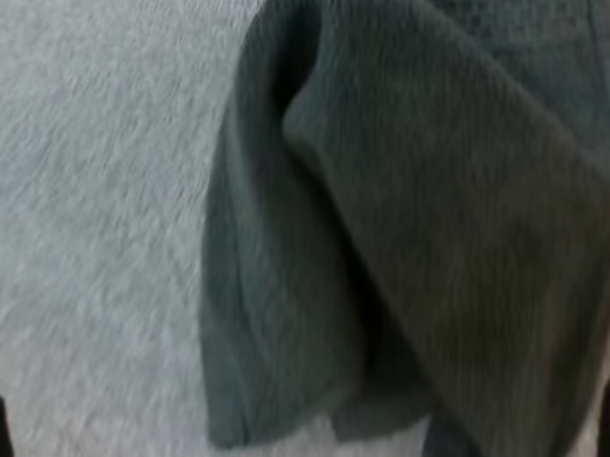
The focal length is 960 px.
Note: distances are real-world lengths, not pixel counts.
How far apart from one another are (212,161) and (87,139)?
52 millimetres

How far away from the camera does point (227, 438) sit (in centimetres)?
34.9

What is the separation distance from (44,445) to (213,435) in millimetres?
66

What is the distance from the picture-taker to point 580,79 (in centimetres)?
34.2

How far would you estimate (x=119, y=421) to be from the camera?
357mm

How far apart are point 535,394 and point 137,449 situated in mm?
144

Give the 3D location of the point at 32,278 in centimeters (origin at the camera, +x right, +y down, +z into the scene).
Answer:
(-10.7, 1.9, 37.0)

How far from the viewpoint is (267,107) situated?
34.3 centimetres

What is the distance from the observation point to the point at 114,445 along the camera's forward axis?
1.169 feet

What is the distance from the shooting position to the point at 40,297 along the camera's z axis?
14.49 inches

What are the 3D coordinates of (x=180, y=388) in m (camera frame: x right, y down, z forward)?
(-0.046, 0.060, 0.355)

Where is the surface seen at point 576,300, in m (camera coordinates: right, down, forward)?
(0.091, 0.024, 0.332)

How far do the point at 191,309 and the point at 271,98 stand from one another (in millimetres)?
84

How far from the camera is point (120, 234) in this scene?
366 mm

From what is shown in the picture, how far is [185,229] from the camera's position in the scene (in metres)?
0.362

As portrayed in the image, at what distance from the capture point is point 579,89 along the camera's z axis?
1.122 ft

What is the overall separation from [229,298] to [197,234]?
0.029 metres

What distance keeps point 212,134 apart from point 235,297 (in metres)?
0.064
